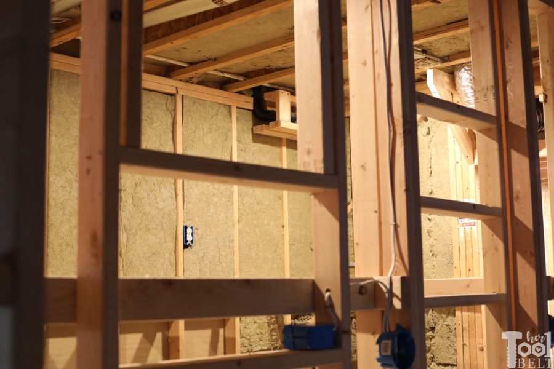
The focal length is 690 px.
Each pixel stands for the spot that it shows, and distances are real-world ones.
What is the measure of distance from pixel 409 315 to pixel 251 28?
3261 millimetres

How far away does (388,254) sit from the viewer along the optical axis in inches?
81.0

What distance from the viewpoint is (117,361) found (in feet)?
4.12

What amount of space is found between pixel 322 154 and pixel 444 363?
16.0 feet

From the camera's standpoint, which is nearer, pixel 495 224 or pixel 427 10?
pixel 495 224

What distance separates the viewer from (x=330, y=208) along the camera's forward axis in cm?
183

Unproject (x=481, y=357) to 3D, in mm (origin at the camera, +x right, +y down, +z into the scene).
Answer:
(1721, 1452, 5770)

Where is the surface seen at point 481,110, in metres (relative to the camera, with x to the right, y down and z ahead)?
(0.80, -0.29, 2.69)

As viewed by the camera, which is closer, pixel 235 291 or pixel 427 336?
pixel 235 291

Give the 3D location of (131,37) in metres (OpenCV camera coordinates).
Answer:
(-0.30, -0.30, 1.42)

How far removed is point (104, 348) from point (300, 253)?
5.60 meters

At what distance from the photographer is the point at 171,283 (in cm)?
145

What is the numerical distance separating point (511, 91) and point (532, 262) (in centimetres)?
68

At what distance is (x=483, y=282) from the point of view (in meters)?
2.68

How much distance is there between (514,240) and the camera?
8.75 ft

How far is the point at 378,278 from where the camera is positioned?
200 cm

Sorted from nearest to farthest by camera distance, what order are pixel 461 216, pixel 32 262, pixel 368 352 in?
pixel 32 262, pixel 368 352, pixel 461 216

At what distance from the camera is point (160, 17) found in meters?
4.07

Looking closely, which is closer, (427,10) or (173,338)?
(427,10)

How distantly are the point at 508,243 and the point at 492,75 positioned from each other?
658 millimetres

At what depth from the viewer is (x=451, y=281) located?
8.79 feet

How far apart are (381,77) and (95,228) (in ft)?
3.72

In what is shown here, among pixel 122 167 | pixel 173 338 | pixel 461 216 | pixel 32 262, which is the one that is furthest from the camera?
pixel 173 338
